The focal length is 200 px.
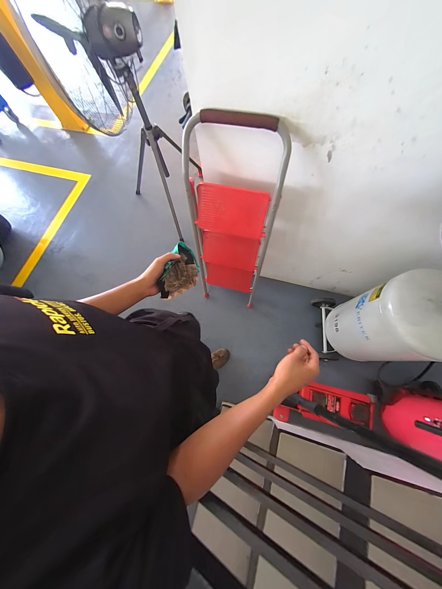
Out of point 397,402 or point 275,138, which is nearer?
point 275,138

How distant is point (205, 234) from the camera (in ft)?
3.492

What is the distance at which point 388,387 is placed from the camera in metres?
1.284

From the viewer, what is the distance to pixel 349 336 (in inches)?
44.62

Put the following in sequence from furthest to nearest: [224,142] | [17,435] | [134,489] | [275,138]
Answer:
[224,142] → [275,138] → [134,489] → [17,435]

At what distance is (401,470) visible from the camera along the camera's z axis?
0.895 metres

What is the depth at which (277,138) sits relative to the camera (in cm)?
64.8

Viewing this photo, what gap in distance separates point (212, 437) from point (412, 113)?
0.930 metres

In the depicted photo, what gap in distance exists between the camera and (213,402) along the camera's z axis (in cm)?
58.5

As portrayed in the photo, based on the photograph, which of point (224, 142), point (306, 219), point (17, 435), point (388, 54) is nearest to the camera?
point (17, 435)

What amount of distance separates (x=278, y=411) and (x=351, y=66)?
1.467 m

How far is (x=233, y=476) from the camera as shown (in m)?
0.618

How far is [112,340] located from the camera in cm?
30.9

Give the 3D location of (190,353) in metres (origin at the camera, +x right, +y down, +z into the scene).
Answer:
(-0.084, 0.161, 0.559)

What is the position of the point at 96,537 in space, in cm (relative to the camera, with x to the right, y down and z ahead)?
(-9.5, 18.5, 15.5)

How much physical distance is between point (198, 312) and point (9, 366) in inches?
55.95

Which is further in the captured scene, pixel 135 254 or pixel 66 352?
pixel 135 254

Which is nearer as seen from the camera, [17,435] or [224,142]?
[17,435]

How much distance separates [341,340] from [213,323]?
84.4cm

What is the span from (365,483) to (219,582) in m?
0.769

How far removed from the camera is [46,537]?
13.8 centimetres

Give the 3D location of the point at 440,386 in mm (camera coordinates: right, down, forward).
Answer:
(1194, 500, 1111)

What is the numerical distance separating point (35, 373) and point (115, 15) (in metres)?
1.376
